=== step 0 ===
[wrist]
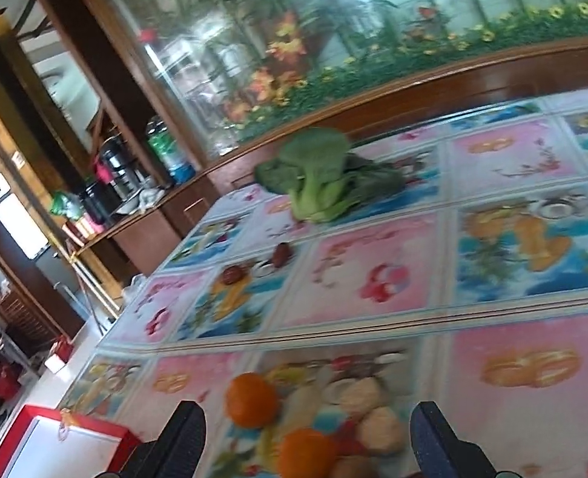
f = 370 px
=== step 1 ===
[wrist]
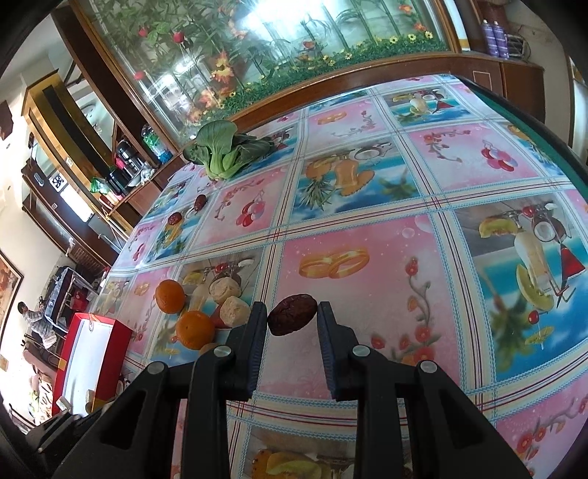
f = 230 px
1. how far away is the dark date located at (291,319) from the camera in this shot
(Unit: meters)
0.118m.
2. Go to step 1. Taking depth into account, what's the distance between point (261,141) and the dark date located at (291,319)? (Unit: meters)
0.316m.
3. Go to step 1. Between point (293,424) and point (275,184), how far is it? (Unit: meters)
0.260m.
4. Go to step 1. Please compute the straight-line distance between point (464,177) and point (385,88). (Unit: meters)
0.294m.
